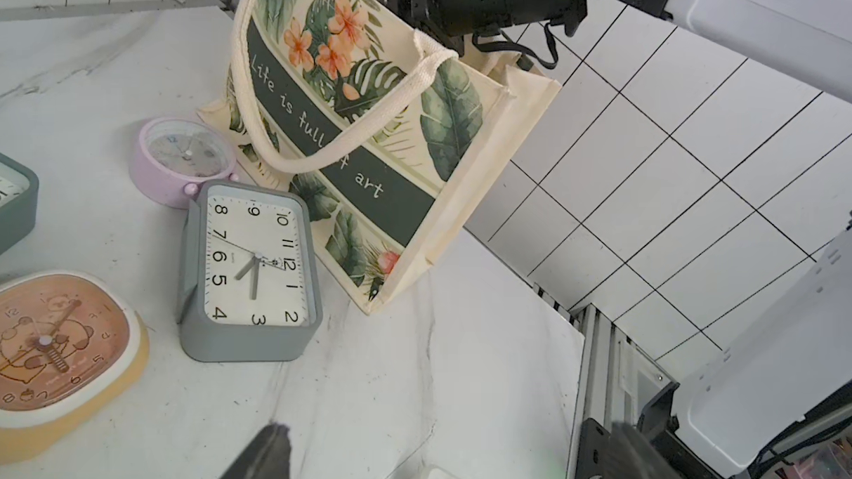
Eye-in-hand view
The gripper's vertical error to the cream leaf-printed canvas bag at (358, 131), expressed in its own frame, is 5.3 centimeters down.
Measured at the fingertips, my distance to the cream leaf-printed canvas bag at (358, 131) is 29.9 centimeters.
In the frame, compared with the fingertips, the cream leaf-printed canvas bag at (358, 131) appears higher.
